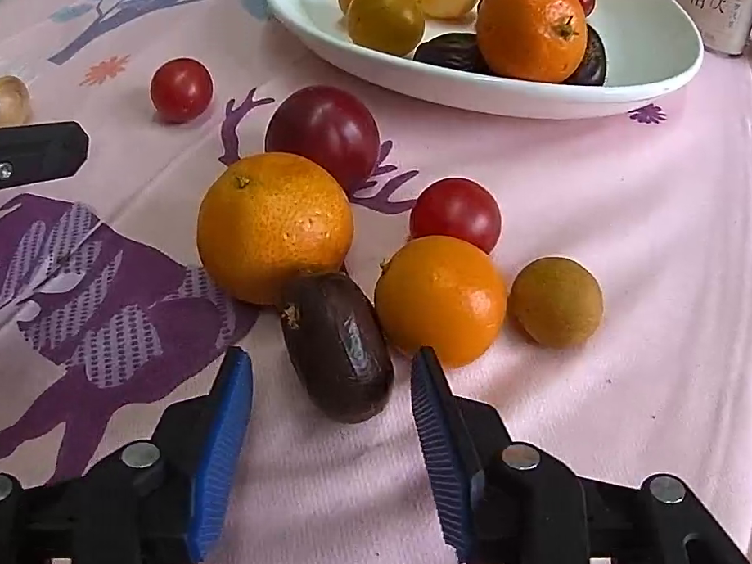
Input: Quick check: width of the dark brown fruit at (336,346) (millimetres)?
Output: Maybe 23 mm.
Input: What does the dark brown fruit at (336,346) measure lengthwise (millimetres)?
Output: I'd say 37 mm.
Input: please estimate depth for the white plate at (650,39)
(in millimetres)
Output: 241 mm or so.
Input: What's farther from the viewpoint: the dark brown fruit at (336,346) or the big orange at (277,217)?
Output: the big orange
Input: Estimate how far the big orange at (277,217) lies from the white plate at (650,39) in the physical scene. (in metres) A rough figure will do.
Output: Close to 0.26 m.
